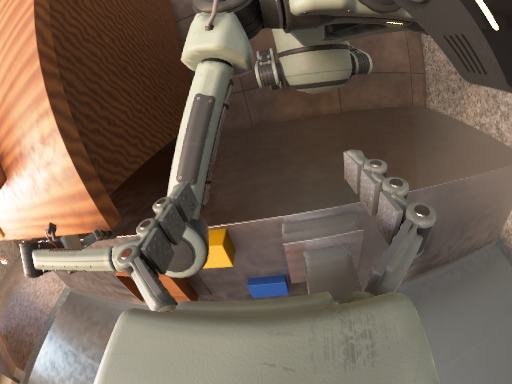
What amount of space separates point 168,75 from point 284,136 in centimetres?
66.5

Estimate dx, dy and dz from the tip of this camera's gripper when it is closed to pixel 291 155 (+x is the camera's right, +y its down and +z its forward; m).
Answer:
(0.126, -0.128, 0.608)

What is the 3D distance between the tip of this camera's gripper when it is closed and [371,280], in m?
0.105

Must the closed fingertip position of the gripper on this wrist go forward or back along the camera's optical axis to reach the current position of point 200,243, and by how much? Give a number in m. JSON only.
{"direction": "forward", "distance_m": 0.091}

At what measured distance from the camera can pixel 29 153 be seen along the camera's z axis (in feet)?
0.960

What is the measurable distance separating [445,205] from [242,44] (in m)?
0.667

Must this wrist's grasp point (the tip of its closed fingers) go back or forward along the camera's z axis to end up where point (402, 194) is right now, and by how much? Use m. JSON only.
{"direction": "back", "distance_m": 0.067}

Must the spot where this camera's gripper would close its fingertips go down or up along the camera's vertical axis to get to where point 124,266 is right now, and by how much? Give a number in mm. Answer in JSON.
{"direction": "down", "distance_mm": 48}

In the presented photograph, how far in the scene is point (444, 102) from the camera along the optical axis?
0.866 metres

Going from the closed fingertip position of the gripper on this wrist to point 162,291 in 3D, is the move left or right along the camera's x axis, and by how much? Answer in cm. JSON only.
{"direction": "left", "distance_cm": 4.4}

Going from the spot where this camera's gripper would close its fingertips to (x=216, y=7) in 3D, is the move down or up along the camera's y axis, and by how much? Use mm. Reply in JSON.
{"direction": "up", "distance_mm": 204}

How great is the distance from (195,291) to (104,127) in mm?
596

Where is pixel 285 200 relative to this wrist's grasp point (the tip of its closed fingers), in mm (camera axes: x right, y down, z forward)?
(68, 31, 372)

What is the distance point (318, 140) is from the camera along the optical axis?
0.833 meters

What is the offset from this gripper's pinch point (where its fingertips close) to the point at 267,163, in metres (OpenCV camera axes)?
(0.034, -0.094, 0.595)

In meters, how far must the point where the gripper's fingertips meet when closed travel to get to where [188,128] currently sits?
0.132

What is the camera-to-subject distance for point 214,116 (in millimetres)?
235

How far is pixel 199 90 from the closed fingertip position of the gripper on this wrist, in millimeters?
151

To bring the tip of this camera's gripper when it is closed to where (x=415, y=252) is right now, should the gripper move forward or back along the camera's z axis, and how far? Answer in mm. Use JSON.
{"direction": "back", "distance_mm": 88}

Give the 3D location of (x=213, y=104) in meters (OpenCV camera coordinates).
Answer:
(-0.051, -0.104, 0.226)
